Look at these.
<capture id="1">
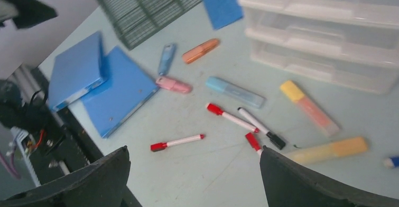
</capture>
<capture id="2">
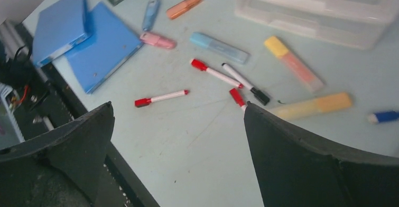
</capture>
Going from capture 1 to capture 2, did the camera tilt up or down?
Down
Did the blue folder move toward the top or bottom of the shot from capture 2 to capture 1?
Bottom
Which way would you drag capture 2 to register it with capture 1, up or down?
Down
